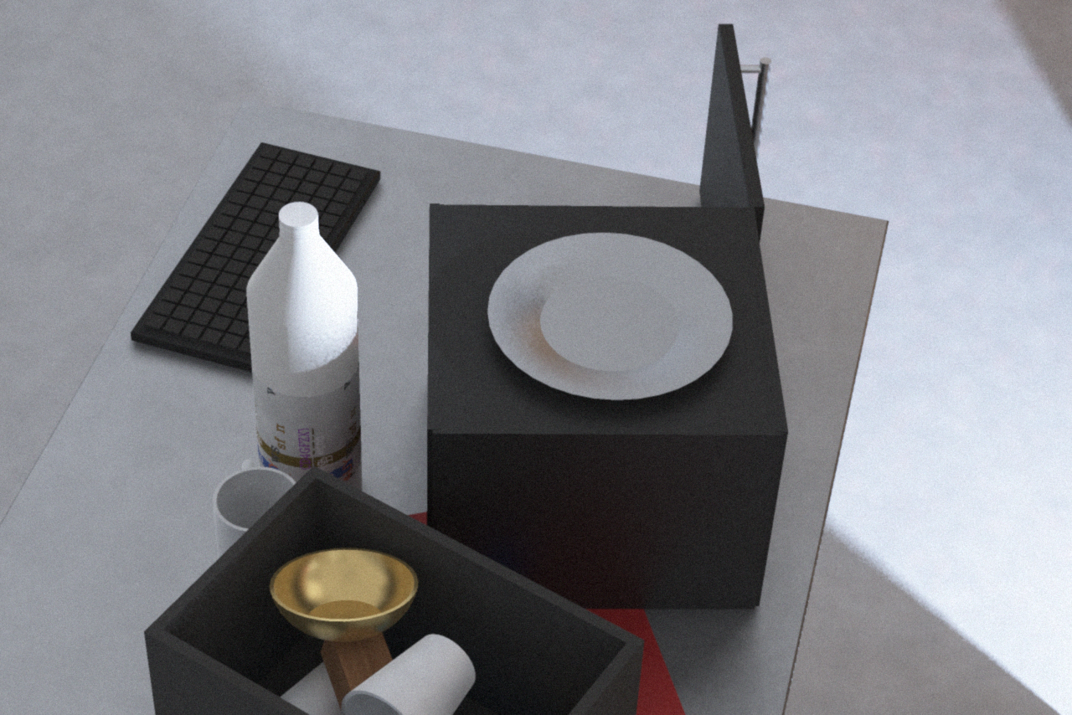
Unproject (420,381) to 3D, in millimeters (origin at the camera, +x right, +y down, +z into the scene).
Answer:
(-106, 22, 2030)

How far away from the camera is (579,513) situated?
69.23 inches

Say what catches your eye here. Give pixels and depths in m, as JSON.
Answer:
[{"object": "bottle", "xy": [306, 353], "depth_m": 1.759}, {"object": "keyboard", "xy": [238, 245], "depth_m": 2.134}]

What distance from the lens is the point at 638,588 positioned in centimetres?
182.5

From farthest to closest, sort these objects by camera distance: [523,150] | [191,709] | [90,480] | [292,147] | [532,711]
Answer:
[523,150]
[292,147]
[90,480]
[532,711]
[191,709]

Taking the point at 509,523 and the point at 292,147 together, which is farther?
the point at 292,147

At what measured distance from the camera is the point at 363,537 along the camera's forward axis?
1716mm

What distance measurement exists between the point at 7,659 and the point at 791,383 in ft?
2.441

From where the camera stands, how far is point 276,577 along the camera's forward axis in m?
1.657

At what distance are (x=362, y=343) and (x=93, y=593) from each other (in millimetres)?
370

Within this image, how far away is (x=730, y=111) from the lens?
2008 mm

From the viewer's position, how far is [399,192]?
2.223 metres

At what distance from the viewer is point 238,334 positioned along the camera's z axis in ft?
6.700

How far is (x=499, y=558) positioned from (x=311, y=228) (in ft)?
1.019

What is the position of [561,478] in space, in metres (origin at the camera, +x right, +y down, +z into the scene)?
(0.020, 0.094, 1.729)

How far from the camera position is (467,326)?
1.777m

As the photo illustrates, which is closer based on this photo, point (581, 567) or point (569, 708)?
point (569, 708)

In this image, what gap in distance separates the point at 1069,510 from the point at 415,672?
1.595 m
